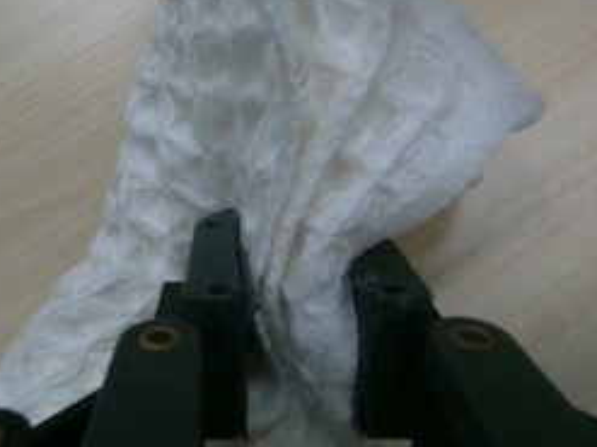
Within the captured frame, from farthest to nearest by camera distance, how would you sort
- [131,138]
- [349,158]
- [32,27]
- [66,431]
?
[32,27] → [131,138] → [349,158] → [66,431]

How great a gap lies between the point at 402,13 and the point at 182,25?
0.131ft

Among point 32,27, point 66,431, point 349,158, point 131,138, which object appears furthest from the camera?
point 32,27

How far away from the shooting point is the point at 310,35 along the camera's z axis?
0.088m

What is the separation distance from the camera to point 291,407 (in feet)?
0.299

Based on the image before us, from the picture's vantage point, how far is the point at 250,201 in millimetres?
93

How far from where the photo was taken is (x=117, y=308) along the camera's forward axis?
0.102 metres

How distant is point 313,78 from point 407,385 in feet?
0.167

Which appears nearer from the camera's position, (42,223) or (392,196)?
(392,196)

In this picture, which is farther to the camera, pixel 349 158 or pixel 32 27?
pixel 32 27

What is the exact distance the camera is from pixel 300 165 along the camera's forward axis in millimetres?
87

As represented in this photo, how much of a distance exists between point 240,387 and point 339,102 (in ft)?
0.154

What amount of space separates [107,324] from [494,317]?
0.080 meters

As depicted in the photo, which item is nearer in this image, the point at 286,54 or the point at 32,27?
the point at 286,54

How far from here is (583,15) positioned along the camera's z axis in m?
0.136

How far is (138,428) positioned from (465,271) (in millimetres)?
84

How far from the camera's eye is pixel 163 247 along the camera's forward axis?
0.105 m

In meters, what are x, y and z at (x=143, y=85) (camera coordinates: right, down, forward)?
(-0.034, -0.031, 0.114)

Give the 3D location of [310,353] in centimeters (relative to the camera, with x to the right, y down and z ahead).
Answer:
(0.2, 2.1, 8.6)

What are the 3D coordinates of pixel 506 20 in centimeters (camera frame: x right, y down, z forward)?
(5.2, -5.1, 13.8)

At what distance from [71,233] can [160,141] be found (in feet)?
0.136

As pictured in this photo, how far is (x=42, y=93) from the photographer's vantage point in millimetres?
145

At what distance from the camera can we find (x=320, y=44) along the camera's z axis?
87 mm
